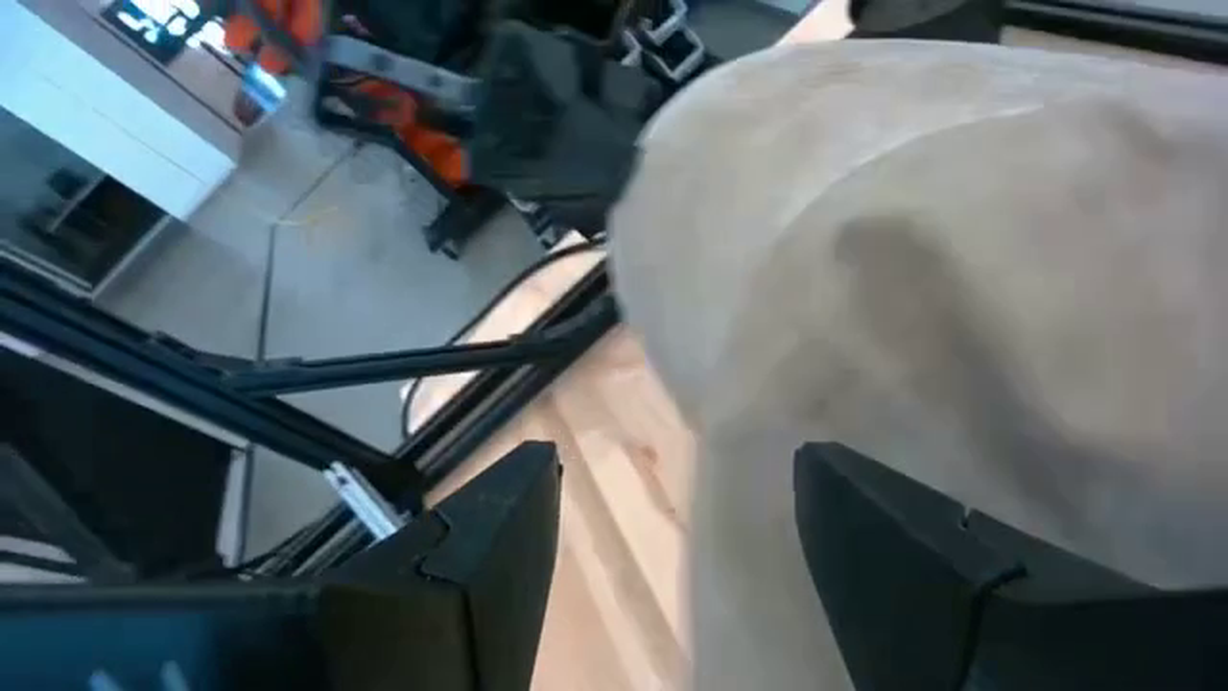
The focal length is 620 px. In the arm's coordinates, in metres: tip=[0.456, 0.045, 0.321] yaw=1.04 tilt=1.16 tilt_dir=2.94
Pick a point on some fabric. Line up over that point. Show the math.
Fabric: at (875, 202)
Going straight down, the gripper lands: below the picture
Error right in the picture ≈ 0.045 m
Error up in the picture ≈ 0.044 m
Picture right, in the arm's axes = (cos(yaw), sin(yaw)) = (cos(1.04), sin(1.04)) = (0.506, 0.862)
Picture up, in the arm's axes = (-sin(yaw), cos(yaw)) = (-0.862, 0.506)
Move = error right × picture right + error up × picture up = 0.045 × (0.506, 0.862) + 0.044 × (-0.862, 0.506) = (-0.015, 0.061) m
Target = tip + move = (0.456, 0.045) + (-0.015, 0.061) = (0.441, 0.106) m
Distance to move = √((-0.015)² + 0.061²) = 0.063 m
Lined up before the move (within 0.02 m)? 0.063 ≥ 0.02, so no
